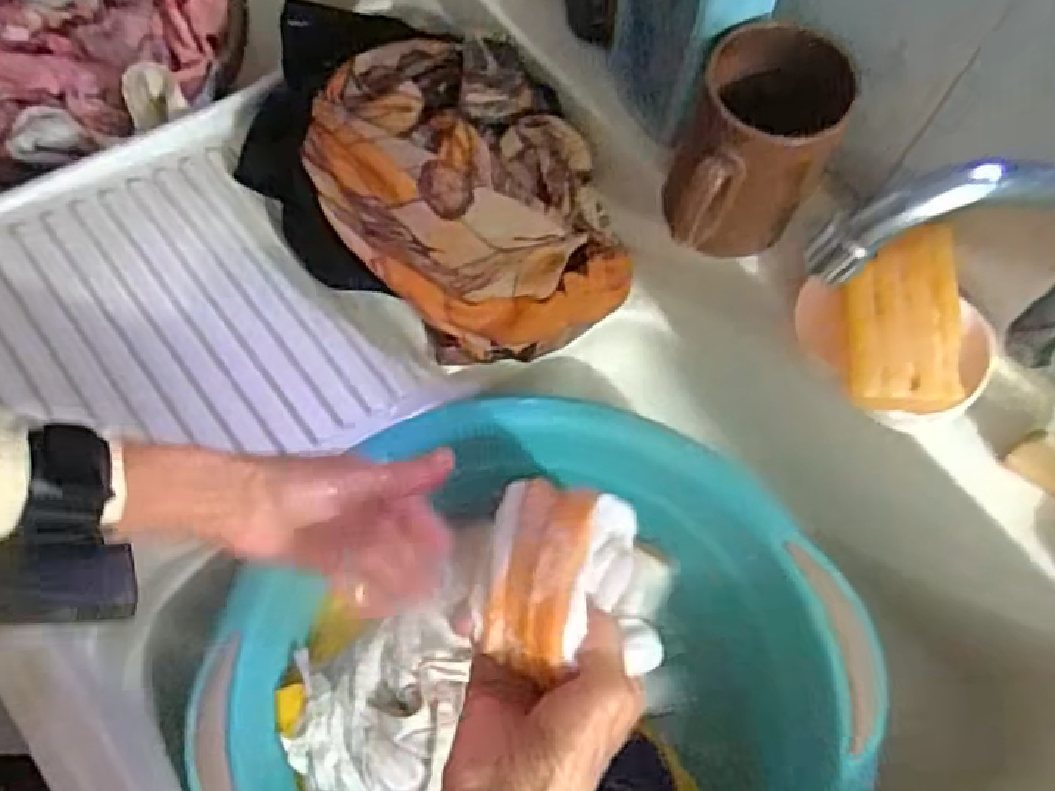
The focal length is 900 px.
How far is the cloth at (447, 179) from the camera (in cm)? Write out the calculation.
Opposite edges: (359, 52), (573, 341)
True size ≈ 24.8 cm
Apparent size = √((573 - 359)² + (341 - 52)²) = 360 px
Depth = focal length · true size / apparent size = 900 · 24.8 / 360 = 62.0 cm
